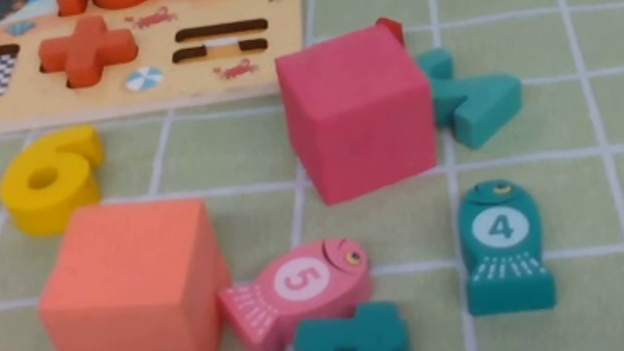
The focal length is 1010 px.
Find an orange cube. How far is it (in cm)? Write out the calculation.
Location: (134, 293)
Edge pixels: (40, 301), (219, 292)
Size in the image = √((219 − 40)² + (301 − 292)²) = 179 px
True size ≈ 4.7 cm
Distance = focal length × true size ÷ size in the image = 1010 × 4.7 ÷ 179 = 26.5 cm
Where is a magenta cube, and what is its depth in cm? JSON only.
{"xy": [357, 112], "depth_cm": 29.4}
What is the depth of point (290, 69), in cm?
30.8
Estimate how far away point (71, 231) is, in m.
0.269
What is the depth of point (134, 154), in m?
0.347
